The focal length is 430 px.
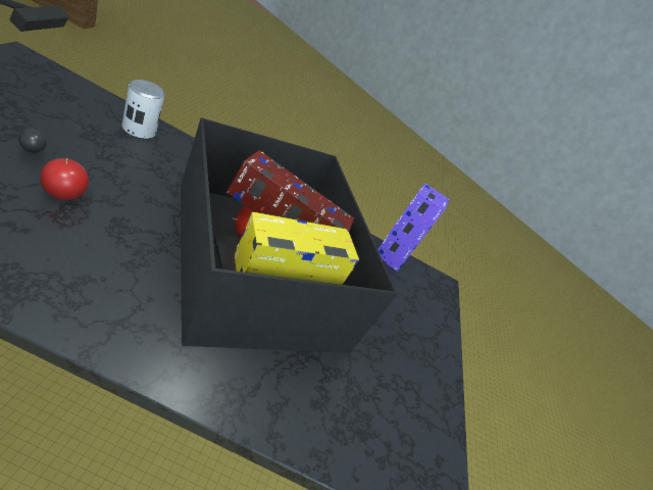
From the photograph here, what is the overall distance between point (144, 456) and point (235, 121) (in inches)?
80.38

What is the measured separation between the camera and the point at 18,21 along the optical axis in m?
0.682

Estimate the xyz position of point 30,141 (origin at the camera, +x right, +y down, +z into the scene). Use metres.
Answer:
(-0.537, -0.188, 0.778)

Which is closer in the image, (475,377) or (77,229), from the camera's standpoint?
(77,229)

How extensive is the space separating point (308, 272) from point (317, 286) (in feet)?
0.085

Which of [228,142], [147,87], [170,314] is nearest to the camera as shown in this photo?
[170,314]

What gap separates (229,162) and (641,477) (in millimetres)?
2261

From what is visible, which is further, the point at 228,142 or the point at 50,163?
the point at 228,142

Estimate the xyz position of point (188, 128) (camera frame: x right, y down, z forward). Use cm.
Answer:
(-76.9, -65.0, 238.9)

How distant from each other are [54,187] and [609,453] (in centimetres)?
236.7

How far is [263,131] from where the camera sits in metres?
2.757

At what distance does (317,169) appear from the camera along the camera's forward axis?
97.1 cm

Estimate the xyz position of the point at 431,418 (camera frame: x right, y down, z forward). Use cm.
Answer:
(18.5, 30.6, 76.1)

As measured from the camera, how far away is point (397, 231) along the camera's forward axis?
100.1 centimetres

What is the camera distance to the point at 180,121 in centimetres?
239.8

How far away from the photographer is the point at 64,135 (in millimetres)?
880

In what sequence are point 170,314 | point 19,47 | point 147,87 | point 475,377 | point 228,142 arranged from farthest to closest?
point 475,377 → point 19,47 → point 147,87 → point 228,142 → point 170,314

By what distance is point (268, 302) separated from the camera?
62.7cm

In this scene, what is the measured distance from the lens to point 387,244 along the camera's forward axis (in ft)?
3.369

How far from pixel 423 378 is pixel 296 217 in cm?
39.3

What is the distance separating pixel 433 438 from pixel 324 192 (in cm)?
54.1

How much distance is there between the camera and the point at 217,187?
3.084 feet

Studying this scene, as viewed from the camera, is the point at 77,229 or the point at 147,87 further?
the point at 147,87
